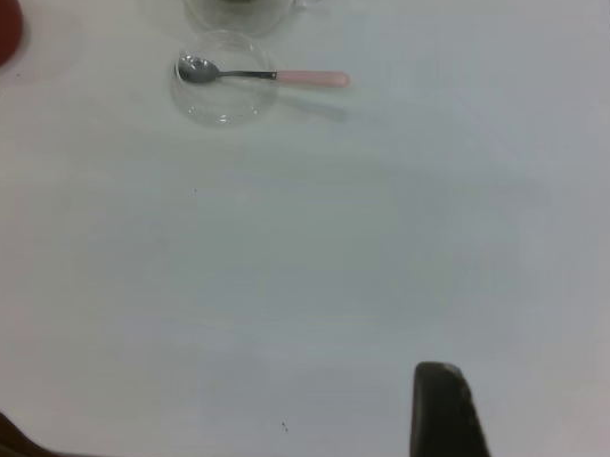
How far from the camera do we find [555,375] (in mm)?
482

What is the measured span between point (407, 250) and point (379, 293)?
0.042m

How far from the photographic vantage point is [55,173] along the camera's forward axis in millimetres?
533

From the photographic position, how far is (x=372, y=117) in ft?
1.869

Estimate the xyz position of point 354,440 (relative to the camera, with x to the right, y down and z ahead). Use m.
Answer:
(0.032, 0.139, 0.457)

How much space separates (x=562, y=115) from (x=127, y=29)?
0.375 m

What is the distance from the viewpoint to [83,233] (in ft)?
1.682

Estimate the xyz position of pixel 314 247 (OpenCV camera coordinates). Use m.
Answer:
(0.007, 0.014, 0.516)

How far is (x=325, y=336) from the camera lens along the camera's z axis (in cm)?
48.6

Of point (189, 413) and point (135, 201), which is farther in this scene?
point (135, 201)

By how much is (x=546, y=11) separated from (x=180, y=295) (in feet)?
1.355

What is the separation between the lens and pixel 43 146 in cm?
54.3

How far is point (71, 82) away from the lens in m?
0.570

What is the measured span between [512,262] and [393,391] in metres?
0.135

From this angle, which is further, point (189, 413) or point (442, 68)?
point (442, 68)

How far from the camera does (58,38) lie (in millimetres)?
590

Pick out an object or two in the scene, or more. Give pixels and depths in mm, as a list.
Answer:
- spoon (314,79): 533 mm

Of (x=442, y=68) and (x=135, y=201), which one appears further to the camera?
(x=442, y=68)
